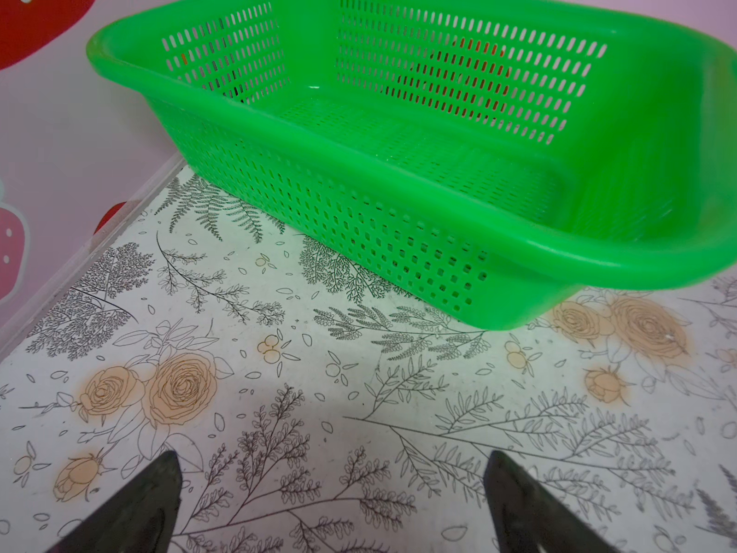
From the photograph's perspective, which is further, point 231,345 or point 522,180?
point 522,180

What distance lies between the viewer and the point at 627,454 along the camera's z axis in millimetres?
153

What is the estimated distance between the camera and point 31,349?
164 mm

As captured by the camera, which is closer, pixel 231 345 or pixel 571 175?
pixel 231 345

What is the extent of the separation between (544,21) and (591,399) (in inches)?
9.92

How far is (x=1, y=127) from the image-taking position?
18.3cm

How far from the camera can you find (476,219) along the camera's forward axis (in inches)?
4.29

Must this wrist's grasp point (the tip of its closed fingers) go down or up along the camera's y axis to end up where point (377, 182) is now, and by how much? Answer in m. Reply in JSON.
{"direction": "up", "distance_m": 0.088}

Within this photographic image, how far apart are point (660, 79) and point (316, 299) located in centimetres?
26.2

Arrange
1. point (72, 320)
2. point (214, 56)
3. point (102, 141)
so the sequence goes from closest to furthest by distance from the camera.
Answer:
point (72, 320) < point (102, 141) < point (214, 56)

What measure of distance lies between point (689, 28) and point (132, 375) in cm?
38.4

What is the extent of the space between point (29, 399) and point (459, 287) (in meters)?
0.24

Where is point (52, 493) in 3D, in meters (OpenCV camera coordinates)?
(-0.145, 0.093, 0.124)

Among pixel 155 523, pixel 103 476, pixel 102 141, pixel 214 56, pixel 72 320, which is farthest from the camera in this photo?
pixel 214 56

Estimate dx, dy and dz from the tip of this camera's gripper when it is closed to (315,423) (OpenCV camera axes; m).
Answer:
(-0.017, 0.015, 0.058)

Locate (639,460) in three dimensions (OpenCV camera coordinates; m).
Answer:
(0.123, 0.079, 0.152)

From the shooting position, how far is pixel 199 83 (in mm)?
260

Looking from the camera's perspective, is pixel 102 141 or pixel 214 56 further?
pixel 214 56

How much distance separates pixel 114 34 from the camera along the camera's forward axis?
7.75 inches

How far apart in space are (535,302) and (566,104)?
8.05 inches

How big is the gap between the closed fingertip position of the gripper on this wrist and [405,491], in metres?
0.06

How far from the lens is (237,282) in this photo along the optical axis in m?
0.20

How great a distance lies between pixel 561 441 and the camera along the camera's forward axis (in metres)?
0.15

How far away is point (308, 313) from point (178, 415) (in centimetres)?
8.5

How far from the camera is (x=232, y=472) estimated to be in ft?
0.44

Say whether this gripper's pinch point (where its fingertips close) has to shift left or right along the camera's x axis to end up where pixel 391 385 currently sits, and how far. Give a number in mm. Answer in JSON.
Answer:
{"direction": "right", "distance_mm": 21}

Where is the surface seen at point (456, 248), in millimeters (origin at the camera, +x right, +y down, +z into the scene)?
(37, -11, 138)
